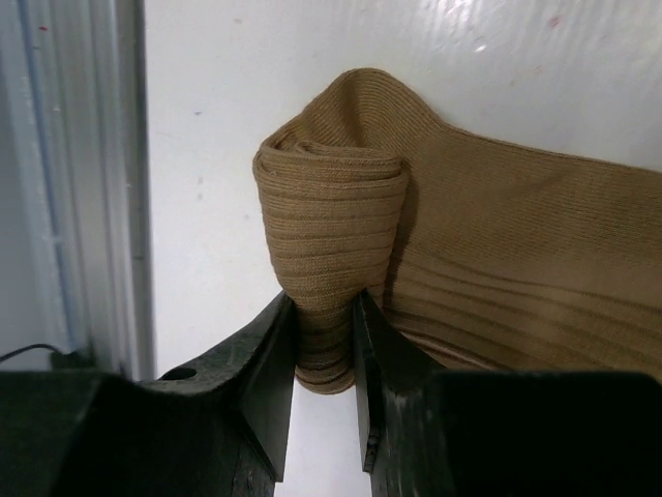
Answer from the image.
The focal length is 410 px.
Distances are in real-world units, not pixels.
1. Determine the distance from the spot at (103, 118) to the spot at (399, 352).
That's roughly 19.1 cm.
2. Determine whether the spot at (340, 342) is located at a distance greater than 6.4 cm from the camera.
Yes.
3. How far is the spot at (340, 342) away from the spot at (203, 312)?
Estimated: 10.2 cm.
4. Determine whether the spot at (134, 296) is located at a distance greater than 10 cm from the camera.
Yes.
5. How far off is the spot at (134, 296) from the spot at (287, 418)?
About 15.5 cm apart.
